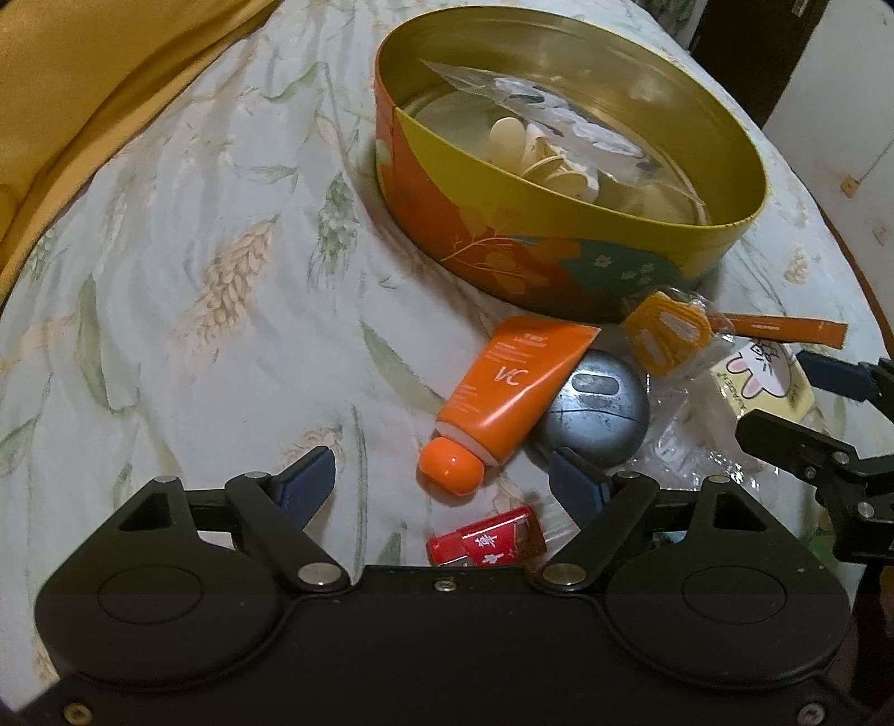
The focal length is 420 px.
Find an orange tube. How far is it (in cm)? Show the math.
Location: (514, 385)
Endpoints: (468, 372), (537, 419)
Apparent size = √((537 − 468)² + (419 − 372)²) = 83 px
True size ≈ 3.9 cm
Distance = focal length × true size ÷ apparent size = 420 × 3.9 ÷ 83 = 19.7 cm
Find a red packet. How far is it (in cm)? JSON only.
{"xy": [486, 541], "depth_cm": 16.7}
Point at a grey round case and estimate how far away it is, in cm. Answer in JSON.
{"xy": [595, 416], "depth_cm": 18.8}
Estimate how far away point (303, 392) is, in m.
0.194
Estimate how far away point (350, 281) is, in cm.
22.6
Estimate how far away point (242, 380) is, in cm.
18.9
